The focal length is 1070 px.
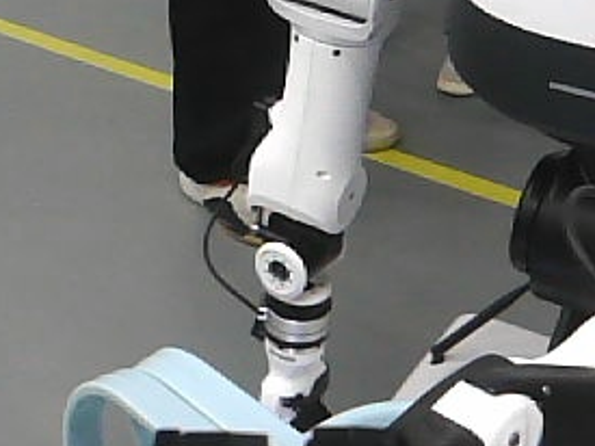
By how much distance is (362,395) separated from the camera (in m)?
1.53

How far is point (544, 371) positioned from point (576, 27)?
35.7 centimetres

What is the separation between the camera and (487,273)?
69.81 inches

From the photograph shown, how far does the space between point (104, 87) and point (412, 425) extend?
213.0cm

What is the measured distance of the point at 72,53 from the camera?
245.9 cm

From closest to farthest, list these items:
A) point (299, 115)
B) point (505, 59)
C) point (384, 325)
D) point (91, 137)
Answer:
point (505, 59)
point (299, 115)
point (384, 325)
point (91, 137)

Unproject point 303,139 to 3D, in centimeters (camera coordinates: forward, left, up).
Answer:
(81.9, -0.5, 6.4)

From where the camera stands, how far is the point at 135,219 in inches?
74.64

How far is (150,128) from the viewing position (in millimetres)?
2167

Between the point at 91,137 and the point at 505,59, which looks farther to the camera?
the point at 91,137

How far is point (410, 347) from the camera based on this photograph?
1.61 metres

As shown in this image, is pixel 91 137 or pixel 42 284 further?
pixel 91 137

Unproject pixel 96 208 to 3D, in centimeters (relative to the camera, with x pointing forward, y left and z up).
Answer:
(192.1, 36.3, 2.6)

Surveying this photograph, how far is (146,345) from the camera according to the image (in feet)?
5.29

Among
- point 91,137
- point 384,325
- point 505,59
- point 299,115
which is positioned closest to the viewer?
point 505,59

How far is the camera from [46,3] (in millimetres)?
2694

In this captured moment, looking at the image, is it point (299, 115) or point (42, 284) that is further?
point (42, 284)

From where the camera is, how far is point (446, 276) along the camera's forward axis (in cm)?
176.7

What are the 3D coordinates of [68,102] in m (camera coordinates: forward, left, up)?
(2.262, 0.487, 0.256)

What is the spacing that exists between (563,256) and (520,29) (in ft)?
0.61

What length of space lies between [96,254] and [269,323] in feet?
3.09

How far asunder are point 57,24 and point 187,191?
34.11 inches

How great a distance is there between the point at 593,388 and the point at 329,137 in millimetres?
562
